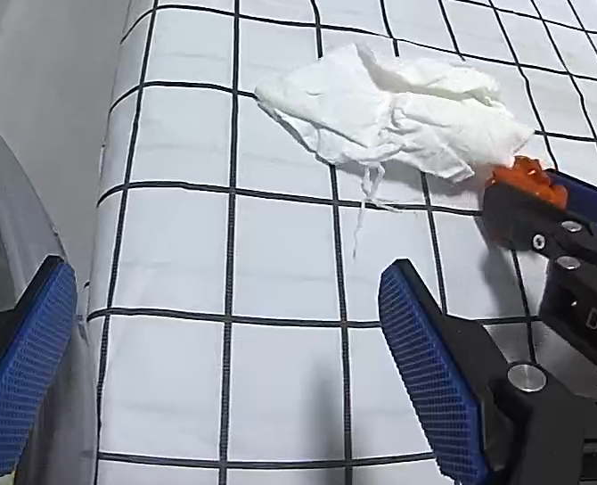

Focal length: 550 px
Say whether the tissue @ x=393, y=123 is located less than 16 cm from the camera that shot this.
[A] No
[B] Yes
A
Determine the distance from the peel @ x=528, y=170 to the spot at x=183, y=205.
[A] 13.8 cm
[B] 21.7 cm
A
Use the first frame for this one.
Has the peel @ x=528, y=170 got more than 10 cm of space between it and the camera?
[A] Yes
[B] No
A
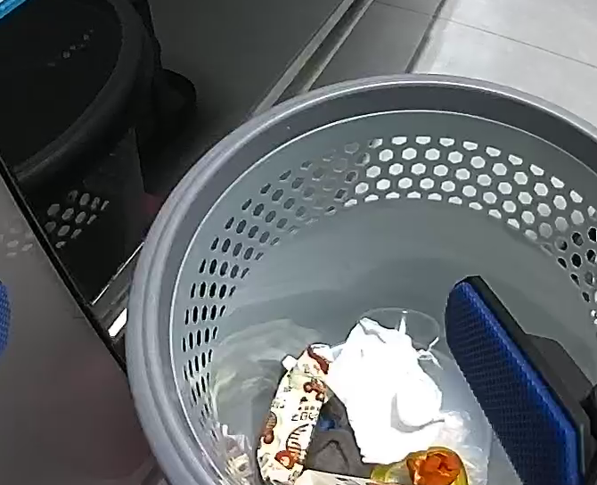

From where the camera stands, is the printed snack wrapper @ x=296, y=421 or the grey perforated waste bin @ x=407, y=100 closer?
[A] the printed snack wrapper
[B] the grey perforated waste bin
B
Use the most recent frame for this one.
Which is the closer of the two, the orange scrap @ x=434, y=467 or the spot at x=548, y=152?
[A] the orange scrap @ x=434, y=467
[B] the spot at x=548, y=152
B
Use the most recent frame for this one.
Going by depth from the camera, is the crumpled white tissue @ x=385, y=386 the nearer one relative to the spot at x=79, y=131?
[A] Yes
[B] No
B
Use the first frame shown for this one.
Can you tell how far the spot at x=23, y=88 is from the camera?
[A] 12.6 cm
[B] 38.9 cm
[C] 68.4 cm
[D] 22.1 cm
C
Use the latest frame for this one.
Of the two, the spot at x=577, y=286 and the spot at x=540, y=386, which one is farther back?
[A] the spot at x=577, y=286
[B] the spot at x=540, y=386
A
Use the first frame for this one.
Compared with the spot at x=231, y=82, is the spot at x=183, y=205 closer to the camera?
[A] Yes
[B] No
A
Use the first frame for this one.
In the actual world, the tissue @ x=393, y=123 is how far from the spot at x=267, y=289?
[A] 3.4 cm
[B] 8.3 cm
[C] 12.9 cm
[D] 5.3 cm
B
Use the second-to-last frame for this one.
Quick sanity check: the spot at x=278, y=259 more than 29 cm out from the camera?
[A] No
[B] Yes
A
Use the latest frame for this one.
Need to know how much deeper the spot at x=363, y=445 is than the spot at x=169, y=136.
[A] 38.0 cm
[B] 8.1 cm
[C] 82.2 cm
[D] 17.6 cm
B
